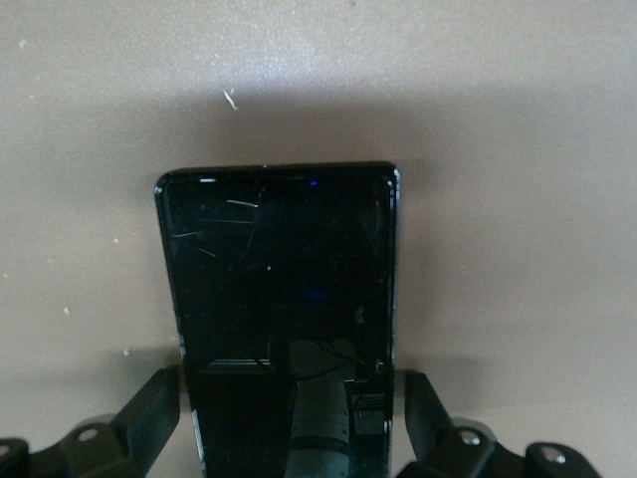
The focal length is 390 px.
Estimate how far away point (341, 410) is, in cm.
13.0
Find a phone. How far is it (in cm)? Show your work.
Position in the image: (280, 251)
Edges: (176, 320), (393, 320)
Span in pixels = 393 - 176 = 217 px
Physical span ≈ 6.8 cm
Depth = focal length * physical span / span in pixels = 390 * 6.8 / 217 = 12.2 cm
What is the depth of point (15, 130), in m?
0.111
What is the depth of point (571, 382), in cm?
14.1
